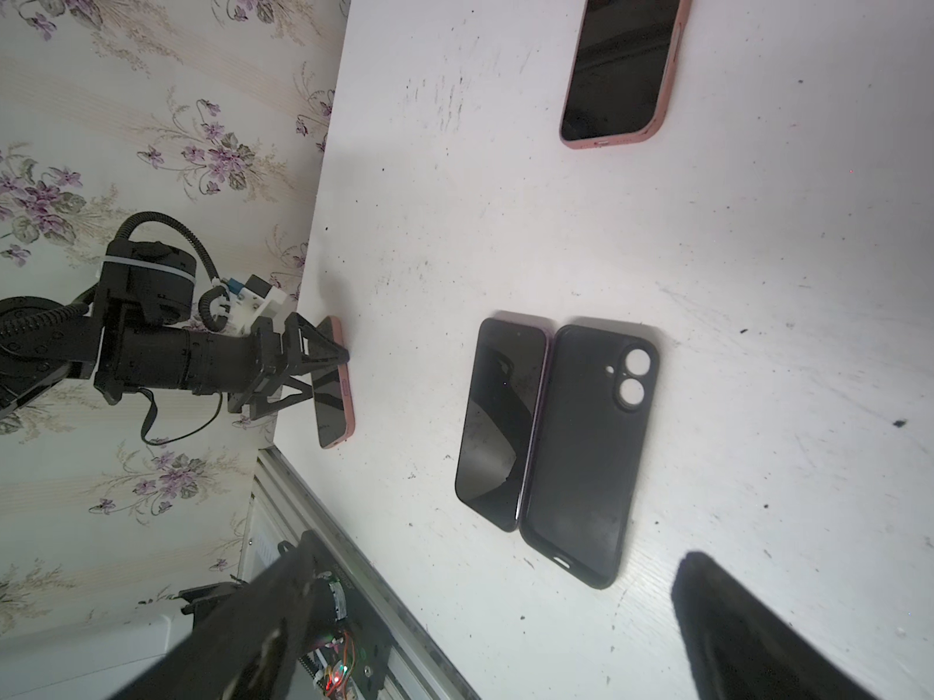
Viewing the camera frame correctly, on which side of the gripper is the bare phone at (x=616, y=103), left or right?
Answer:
right
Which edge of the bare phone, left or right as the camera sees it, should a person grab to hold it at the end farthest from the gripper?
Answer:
right
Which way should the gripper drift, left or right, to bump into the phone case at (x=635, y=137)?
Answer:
right
